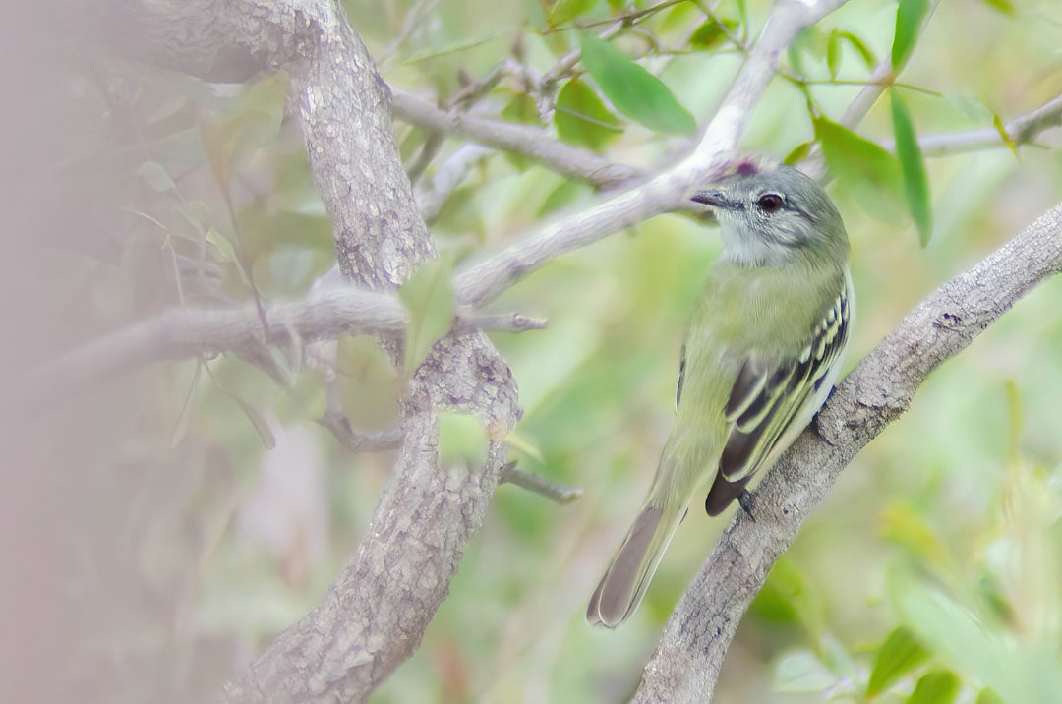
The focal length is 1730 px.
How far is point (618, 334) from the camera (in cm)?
47.1
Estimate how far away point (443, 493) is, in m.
0.27
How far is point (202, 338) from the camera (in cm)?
28.5
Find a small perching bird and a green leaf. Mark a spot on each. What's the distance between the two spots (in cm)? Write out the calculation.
Small perching bird: pixel (742, 359), depth ≈ 39.3 cm
Green leaf: pixel (913, 169), depth ≈ 33.6 cm
Gap across the image ≈ 4.6 cm
Depth gap = 39.3 − 33.6 = 5.7 cm
Straight-line distance = √(gap across the image² + depth gap²) = √(4.6² + 5.7²) = 7.3 cm
